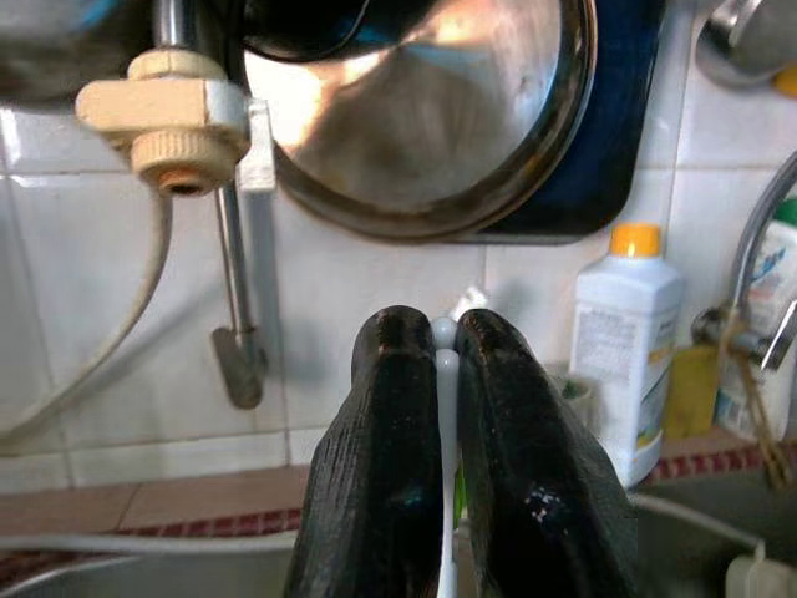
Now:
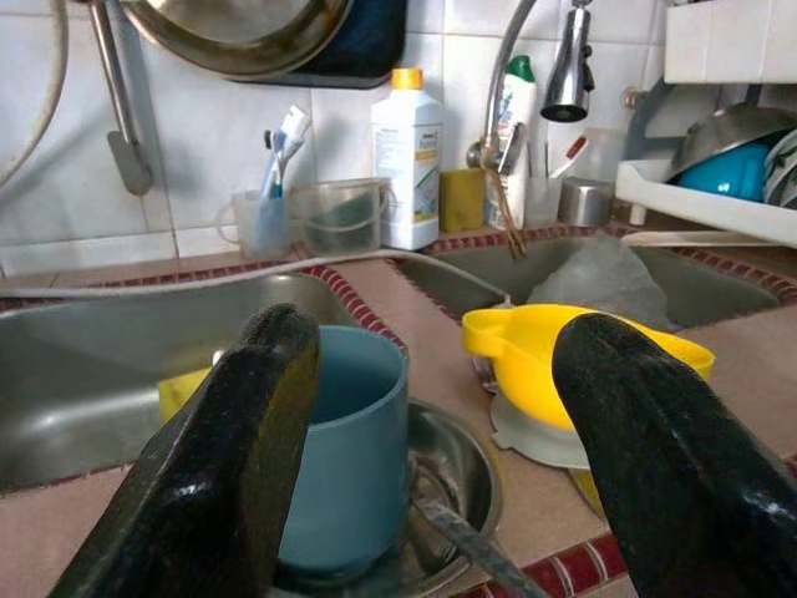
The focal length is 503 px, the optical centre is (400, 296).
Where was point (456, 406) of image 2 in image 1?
out of view
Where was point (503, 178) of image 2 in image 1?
[761, 371]
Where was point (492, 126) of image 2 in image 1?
[741, 293]
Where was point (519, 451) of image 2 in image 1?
out of view
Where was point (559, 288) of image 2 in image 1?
out of view
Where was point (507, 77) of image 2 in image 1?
[774, 227]
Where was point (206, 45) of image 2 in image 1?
[358, 207]
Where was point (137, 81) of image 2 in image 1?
[262, 245]
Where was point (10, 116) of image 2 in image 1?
[102, 295]
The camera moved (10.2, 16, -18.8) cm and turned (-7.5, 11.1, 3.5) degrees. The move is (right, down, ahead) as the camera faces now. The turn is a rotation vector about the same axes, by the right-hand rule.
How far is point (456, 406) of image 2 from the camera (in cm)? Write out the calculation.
In image 1: out of view, so can't triangulate
Depth by eye ~ 35.6 cm
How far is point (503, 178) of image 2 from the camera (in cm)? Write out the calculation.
In image 1: (761, 371)
Lens distortion: small
Without the rotation = (761, 371) rotated by (7.5, -11.1, -3.5) degrees = (629, 283)
Shift in x = 629 - 503 = 126 px
Pixels from centre = 629 - 400 = 229 px
Depth = (focal length * move right - pixels from centre * move ahead) / shift = (503 * 10.2 - 229 * (-18.8)) / 126 = (5130.6 - (-4305.2)) / 126 = 9435.8 / 126 = 74.9 cm
